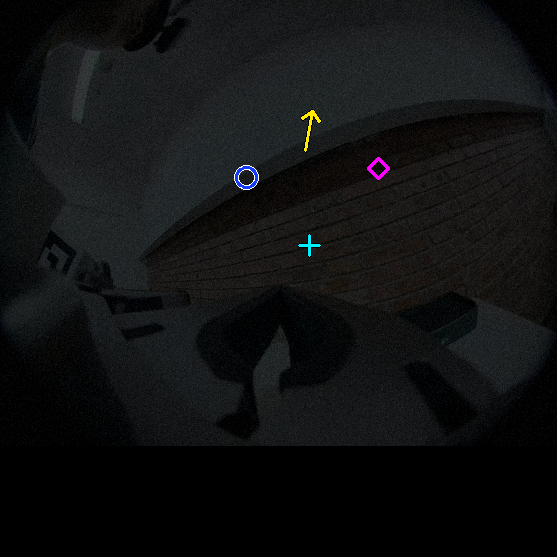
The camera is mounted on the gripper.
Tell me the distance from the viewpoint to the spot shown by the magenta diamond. 39.7 cm
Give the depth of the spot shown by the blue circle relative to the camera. 50.7 cm
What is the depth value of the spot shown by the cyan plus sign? 47.1 cm
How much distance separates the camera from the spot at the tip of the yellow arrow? 38.7 cm
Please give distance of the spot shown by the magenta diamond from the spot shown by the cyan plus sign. 38.4 cm
